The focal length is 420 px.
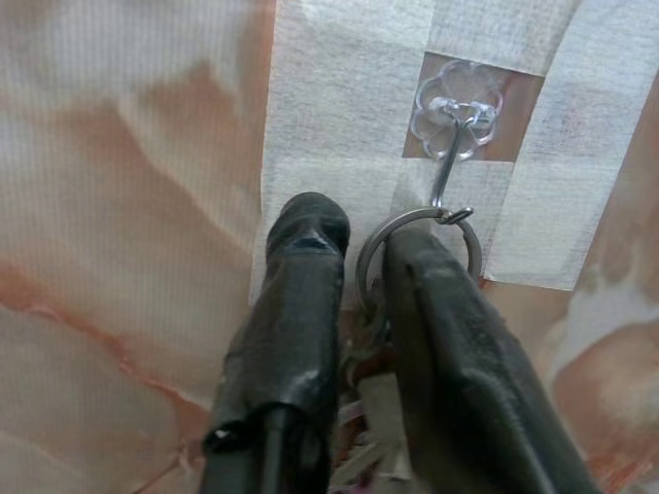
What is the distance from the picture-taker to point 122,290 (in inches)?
4.16

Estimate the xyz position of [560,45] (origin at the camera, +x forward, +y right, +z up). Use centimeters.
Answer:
(9.9, 5.8, 4.7)

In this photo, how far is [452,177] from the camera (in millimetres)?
107

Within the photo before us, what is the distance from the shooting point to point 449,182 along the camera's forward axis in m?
0.11

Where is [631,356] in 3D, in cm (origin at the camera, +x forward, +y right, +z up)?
(15.5, 11.9, -4.6)

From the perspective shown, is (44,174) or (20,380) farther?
(20,380)

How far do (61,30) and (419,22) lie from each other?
2.89 inches

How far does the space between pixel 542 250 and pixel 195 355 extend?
107 millimetres

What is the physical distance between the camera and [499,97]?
0.333 feet

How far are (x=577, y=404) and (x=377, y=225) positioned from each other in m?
0.12

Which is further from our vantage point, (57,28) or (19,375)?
(19,375)

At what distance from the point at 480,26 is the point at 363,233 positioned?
5.6 centimetres

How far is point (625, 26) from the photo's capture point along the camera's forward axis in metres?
0.10

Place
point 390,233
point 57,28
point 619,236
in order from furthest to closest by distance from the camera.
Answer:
point 619,236, point 390,233, point 57,28

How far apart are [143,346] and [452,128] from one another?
100 mm

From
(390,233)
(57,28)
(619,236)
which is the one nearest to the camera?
(57,28)

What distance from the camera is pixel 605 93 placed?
0.11m

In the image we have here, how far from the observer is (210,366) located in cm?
12.1

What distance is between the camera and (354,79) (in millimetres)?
93

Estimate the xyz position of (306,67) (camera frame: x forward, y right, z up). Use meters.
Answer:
(0.091, -0.003, 0.038)

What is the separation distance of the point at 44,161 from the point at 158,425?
0.08m

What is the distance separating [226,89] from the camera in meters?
0.09
